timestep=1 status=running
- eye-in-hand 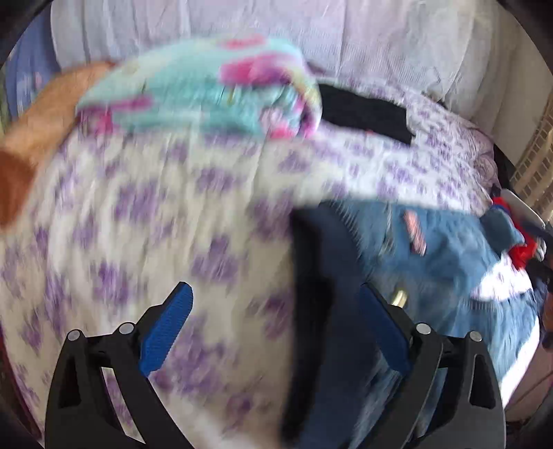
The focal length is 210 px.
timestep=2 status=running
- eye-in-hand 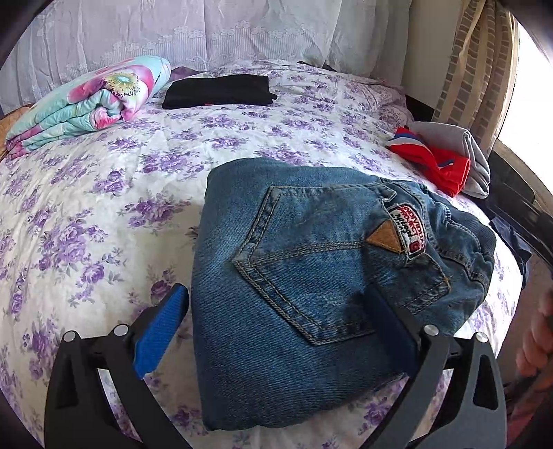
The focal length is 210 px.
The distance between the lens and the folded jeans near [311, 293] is 9.7 cm.
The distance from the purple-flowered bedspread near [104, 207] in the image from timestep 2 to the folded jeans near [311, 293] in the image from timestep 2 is 19.4 cm.
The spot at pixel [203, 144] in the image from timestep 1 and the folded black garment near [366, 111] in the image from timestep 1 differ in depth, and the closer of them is the spot at pixel [203, 144] in the image from timestep 1.
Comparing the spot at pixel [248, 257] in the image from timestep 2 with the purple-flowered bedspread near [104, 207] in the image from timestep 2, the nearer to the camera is the spot at pixel [248, 257] in the image from timestep 2.
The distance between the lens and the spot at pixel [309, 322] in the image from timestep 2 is 8.8 cm.
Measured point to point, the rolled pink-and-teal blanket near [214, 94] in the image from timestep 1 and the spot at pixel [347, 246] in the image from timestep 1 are 26.5 cm apart.
